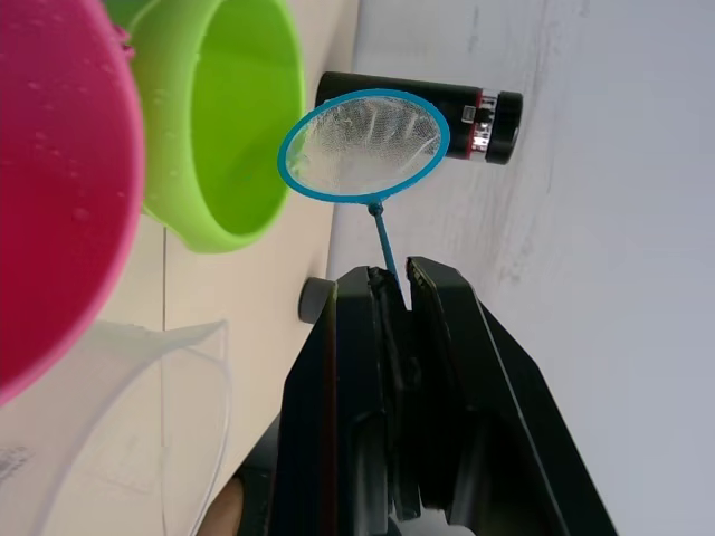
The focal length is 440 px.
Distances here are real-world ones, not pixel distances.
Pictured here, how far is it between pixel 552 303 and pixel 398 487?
25.05 inches

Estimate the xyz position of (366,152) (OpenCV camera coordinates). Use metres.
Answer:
(0.004, -0.050, 0.196)

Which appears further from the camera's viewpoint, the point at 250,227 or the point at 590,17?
the point at 590,17

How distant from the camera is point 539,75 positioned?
55.2 cm

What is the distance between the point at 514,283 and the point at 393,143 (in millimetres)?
501

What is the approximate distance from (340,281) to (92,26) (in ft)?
0.310

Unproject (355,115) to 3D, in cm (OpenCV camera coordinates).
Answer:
(-0.1, -6.8, 20.0)

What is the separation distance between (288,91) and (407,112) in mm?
70

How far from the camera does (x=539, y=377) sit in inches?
2.44

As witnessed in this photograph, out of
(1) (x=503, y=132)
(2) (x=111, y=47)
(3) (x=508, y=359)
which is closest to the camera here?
(3) (x=508, y=359)

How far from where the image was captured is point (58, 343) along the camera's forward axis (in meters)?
0.113

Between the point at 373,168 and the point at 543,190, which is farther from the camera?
the point at 543,190

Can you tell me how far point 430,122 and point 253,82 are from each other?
0.097 metres

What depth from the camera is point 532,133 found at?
0.577 metres

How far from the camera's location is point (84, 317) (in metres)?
0.119

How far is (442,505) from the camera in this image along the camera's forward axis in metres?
0.062

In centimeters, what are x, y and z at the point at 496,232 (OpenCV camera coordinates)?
(19.8, -4.5, 62.6)

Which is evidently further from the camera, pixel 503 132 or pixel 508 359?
pixel 503 132

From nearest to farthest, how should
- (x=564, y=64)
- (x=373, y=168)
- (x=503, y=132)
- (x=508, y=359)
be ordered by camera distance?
(x=508, y=359) < (x=373, y=168) < (x=503, y=132) < (x=564, y=64)

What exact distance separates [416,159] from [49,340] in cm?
14.6

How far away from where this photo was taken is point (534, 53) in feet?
1.783

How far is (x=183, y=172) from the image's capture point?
169 millimetres

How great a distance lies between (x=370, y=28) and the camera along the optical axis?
57.1cm
